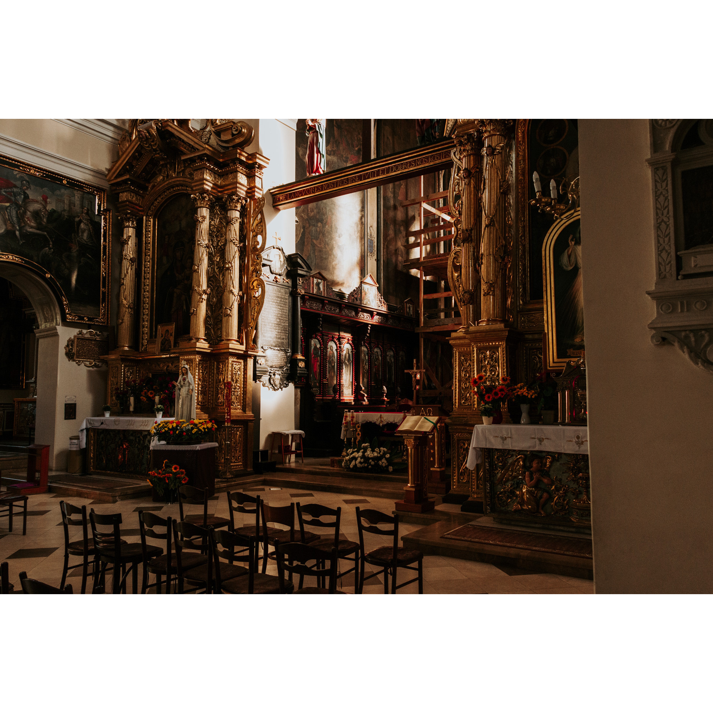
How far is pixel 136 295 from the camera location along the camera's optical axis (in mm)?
11953

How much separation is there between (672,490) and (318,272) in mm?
11820

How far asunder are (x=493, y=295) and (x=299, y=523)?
4.53m

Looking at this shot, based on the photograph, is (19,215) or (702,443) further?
(19,215)

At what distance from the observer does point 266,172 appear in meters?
11.9

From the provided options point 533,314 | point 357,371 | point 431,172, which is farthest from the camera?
point 357,371

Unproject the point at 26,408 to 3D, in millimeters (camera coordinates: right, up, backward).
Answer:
(-8307, -1303, -14242)

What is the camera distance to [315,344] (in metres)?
13.9

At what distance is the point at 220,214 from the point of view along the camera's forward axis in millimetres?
11141

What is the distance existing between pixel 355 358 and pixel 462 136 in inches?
315

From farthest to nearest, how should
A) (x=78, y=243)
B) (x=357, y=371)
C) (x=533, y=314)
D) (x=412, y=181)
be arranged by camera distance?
(x=412, y=181) → (x=357, y=371) → (x=78, y=243) → (x=533, y=314)

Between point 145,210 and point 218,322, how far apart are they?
3169 millimetres

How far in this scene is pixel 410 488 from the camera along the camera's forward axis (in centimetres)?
719

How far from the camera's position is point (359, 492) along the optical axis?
356 inches

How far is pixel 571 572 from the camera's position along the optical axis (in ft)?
15.9

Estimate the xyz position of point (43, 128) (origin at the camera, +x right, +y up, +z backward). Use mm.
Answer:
(-6077, 4433, -11000)

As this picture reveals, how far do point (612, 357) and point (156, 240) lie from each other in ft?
35.2

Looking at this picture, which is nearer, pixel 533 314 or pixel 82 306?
pixel 533 314

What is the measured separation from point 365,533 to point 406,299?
41.7 feet

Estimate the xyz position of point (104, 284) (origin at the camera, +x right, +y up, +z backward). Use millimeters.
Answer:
(-5228, 1499, -11750)

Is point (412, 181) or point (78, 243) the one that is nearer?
point (78, 243)

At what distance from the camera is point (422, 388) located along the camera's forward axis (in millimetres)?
14586

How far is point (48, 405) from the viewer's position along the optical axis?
36.2ft
